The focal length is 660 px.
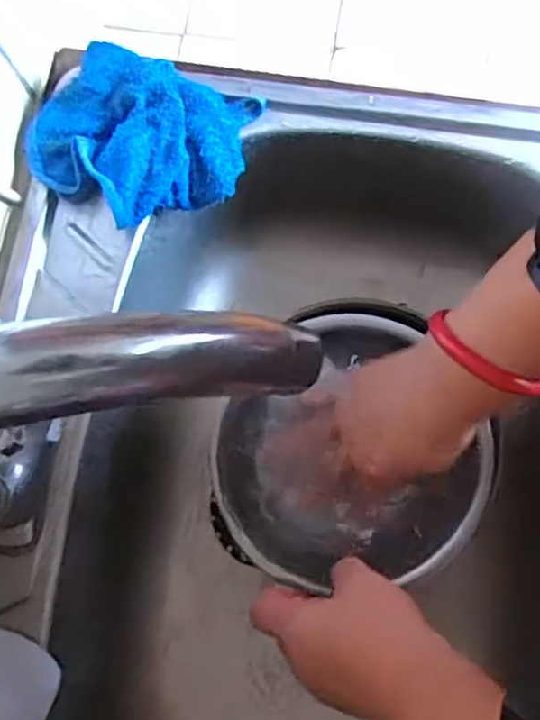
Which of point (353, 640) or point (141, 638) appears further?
point (141, 638)

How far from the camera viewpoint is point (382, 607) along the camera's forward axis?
14.17 inches

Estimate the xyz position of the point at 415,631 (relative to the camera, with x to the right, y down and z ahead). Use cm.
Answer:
(7.5, 13.9, 34.4)

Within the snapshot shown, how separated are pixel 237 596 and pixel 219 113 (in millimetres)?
366

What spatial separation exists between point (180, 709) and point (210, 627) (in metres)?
0.059

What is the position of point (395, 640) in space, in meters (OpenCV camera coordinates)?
(0.064, 0.142, 0.340)

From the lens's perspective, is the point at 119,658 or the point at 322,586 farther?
the point at 119,658

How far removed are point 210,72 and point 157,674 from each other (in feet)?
1.418

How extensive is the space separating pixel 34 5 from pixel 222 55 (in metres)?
0.334

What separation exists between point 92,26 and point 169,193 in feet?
3.067

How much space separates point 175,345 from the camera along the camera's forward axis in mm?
164

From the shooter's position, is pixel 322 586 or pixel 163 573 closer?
pixel 322 586

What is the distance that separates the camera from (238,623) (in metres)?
0.528

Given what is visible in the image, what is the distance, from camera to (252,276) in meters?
0.548

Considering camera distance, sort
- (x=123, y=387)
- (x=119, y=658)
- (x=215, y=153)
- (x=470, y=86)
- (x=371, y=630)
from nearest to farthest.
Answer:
1. (x=123, y=387)
2. (x=371, y=630)
3. (x=215, y=153)
4. (x=119, y=658)
5. (x=470, y=86)

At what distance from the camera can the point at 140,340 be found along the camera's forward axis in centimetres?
16.1

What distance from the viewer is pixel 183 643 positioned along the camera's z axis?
0.512 meters

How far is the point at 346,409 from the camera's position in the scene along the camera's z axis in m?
0.421

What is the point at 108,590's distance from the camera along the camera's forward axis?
0.515 metres

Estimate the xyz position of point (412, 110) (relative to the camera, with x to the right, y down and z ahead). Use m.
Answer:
(0.095, -0.166, 0.430)

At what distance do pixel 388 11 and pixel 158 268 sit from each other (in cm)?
102.9

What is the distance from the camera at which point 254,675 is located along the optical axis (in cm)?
50.9

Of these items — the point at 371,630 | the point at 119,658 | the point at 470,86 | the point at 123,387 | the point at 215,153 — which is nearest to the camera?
the point at 123,387
